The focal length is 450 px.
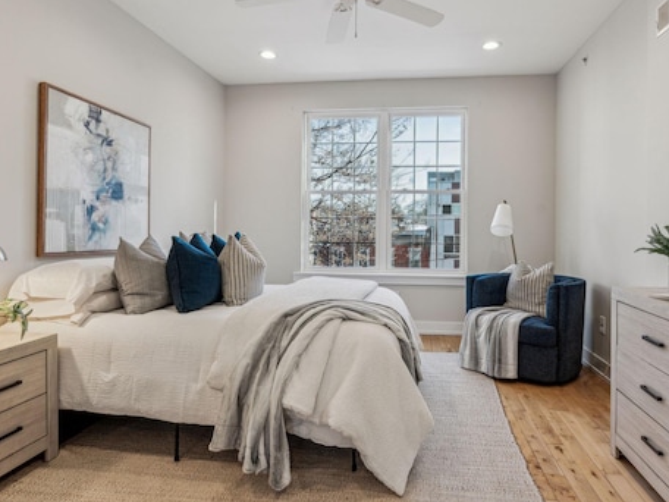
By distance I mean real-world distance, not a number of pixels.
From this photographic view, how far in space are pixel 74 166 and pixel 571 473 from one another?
10.6ft

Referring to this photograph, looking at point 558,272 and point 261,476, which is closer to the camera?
point 261,476

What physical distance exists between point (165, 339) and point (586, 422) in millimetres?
2376

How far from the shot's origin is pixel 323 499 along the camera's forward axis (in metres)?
1.92

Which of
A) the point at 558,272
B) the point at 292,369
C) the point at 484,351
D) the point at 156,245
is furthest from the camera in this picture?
the point at 558,272

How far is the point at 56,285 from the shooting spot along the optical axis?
2.44 metres

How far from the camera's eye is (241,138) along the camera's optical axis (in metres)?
4.98

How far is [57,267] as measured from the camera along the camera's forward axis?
250 cm

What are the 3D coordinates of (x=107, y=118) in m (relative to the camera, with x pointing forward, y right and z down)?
(3.11, -1.53, -0.91)

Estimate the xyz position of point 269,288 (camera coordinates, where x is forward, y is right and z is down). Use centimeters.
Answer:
(325, -46, 26)

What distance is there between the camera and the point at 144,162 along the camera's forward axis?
11.6ft

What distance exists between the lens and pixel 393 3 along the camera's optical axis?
8.03 feet

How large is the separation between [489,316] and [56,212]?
3.02 m

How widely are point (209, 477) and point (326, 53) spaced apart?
11.0 ft

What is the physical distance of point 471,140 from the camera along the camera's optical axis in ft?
14.8

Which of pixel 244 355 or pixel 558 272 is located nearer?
pixel 244 355

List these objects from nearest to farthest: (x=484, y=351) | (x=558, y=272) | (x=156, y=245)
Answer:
1. (x=156, y=245)
2. (x=484, y=351)
3. (x=558, y=272)

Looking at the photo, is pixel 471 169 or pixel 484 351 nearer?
pixel 484 351

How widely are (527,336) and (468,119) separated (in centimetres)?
238

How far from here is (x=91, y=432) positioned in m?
2.58

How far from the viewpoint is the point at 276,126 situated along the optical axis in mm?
4888

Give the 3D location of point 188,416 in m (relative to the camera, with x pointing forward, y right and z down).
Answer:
(2.19, -0.68, 0.77)

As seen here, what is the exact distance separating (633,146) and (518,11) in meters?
1.24
